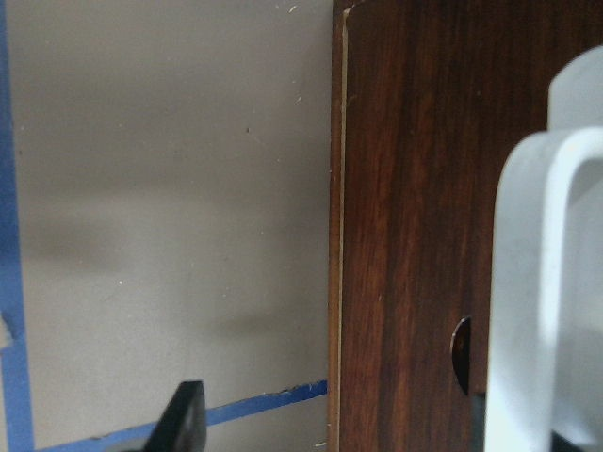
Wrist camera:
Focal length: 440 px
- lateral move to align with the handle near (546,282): Right: 42 millimetres.
